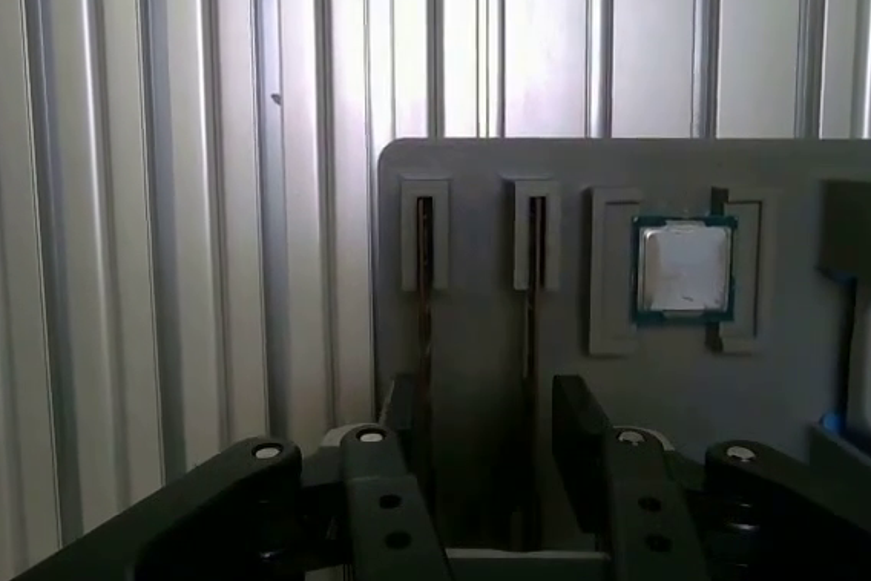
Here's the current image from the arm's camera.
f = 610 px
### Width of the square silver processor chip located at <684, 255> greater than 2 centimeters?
Yes.

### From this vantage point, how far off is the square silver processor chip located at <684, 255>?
205 millimeters.

